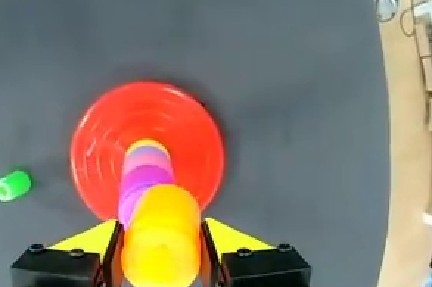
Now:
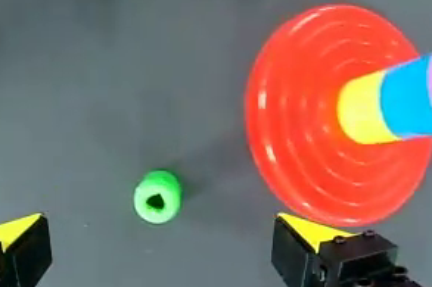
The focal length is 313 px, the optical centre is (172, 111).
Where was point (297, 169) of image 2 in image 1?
[88, 188]
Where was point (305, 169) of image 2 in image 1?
[94, 189]
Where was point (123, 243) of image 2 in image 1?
out of view
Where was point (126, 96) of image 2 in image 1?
[7, 124]
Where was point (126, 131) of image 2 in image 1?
[5, 145]
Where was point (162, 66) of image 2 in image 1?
[28, 110]
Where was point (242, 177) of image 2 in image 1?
[64, 183]
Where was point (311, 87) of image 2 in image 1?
[105, 141]
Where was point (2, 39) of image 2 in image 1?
out of view
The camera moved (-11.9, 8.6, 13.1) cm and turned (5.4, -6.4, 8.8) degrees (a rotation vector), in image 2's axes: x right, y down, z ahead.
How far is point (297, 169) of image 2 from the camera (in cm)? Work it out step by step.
In image 1: (88, 188)
Lens distortion: too large to triangulate
Depth by eye: about 18.8 cm
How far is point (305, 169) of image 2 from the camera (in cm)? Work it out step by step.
In image 1: (94, 189)
Lens distortion: too large to triangulate
Depth by eye: about 18.8 cm
